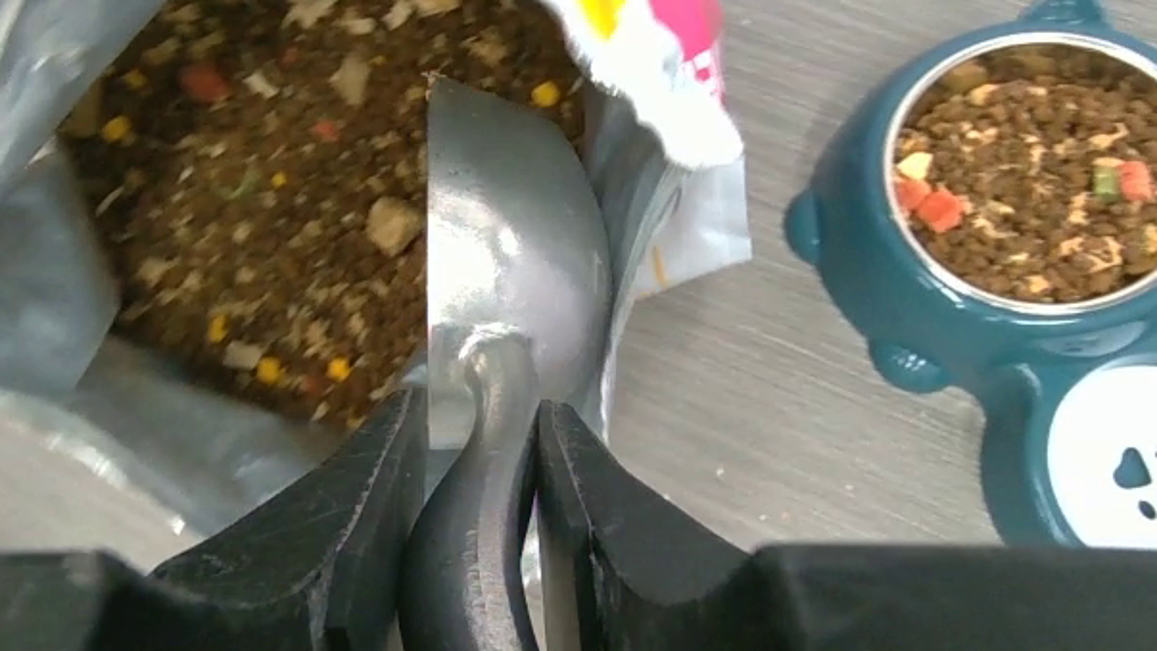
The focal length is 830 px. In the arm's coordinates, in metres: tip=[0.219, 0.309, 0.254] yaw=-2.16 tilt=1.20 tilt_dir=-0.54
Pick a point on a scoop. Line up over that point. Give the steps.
Scoop: at (519, 265)
Going straight down, the gripper lands at: (475, 418)
Gap right in the picture ≈ 0.007 m
Gap up in the picture ≈ 0.032 m
Picture right, in the arm's axes = (cos(yaw), sin(yaw)) = (cos(-2.16), sin(-2.16)) = (-0.556, -0.831)
Picture up, in the arm's axes = (-sin(yaw), cos(yaw)) = (0.831, -0.556)
Move = gap right × picture right + gap up × picture up = 0.007 × (-0.556, -0.831) + 0.032 × (0.831, -0.556) = (0.023, -0.024) m
New position = tip + move = (0.219, 0.309) + (0.023, -0.024) = (0.242, 0.285) m
Distance to move = √(0.023² + (-0.024)²) = 0.033 m
Already lined up (within 0.02 m)? 0.033 ≥ 0.02, so no
